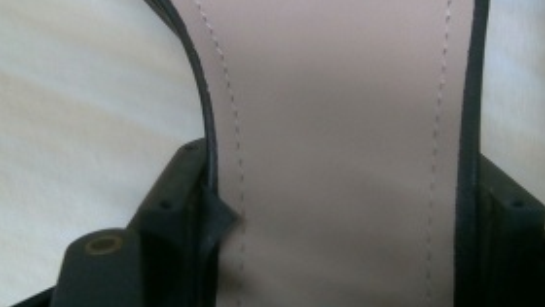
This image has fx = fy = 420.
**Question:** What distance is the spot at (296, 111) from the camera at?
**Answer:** From where the picture was taken, the spot at (296, 111) is about 3.0 in away.

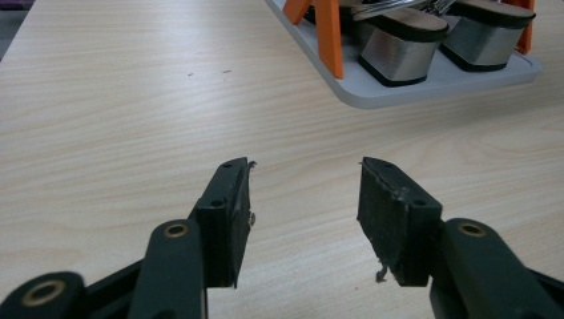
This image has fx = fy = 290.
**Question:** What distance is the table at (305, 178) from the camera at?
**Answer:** From where the picture was taken, the table at (305, 178) is about 7.7 in away.

